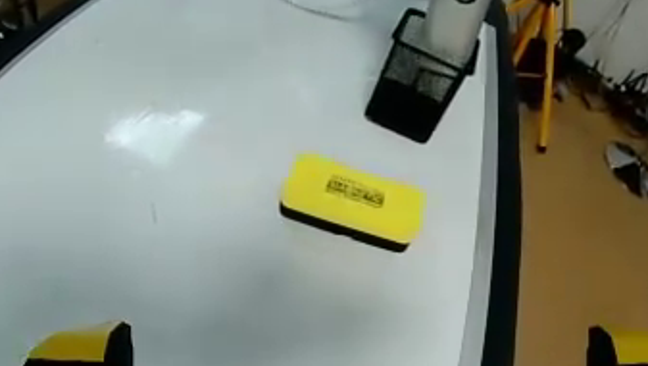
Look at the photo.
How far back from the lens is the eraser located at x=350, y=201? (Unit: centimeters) It's roughly 31.0 cm from the lens.
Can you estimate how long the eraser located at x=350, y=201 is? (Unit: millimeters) 108 mm end to end.
